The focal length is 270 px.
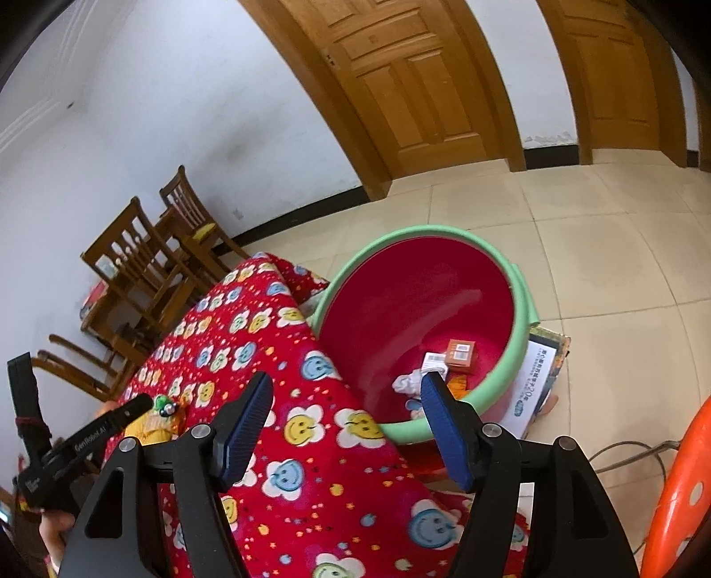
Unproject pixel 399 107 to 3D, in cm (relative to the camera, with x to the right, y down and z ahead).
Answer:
(29.2, -114.7, 128.8)

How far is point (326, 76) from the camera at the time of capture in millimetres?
1158

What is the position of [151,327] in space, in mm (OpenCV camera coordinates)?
(-990, 117, 1115)

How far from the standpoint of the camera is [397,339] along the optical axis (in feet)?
1.451

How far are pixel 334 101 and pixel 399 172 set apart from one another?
2.107 feet

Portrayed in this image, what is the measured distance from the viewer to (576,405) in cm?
47.1

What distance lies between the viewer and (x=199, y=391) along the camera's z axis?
29.0cm

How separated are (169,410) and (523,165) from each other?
166.6 centimetres

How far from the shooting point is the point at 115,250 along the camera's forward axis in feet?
2.980

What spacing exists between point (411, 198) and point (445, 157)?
0.388 meters

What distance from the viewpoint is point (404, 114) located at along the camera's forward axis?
1.315 meters

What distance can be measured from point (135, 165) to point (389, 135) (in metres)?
2.306

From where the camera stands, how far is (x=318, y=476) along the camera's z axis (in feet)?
0.520

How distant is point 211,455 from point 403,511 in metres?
0.116

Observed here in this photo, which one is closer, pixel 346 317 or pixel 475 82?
pixel 346 317

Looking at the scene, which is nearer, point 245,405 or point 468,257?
point 245,405

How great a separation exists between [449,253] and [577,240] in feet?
2.821

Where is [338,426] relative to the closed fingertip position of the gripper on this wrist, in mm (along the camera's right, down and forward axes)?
(-8, 49, 49)

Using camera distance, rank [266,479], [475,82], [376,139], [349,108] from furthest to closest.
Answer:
1. [376,139]
2. [349,108]
3. [475,82]
4. [266,479]

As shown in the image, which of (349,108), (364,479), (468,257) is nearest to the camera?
(364,479)

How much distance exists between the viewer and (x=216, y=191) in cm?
190.6

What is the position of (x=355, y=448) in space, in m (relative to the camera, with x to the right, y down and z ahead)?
(0.004, 0.094, 0.161)

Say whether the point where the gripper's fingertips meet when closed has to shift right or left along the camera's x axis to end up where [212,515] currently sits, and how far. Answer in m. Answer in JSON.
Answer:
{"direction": "left", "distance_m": 0.032}

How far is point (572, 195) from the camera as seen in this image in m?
0.864

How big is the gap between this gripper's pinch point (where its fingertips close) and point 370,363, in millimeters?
291

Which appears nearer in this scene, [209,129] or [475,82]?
[475,82]

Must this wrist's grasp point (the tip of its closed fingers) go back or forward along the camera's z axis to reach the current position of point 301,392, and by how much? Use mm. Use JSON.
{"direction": "forward", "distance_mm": 88}
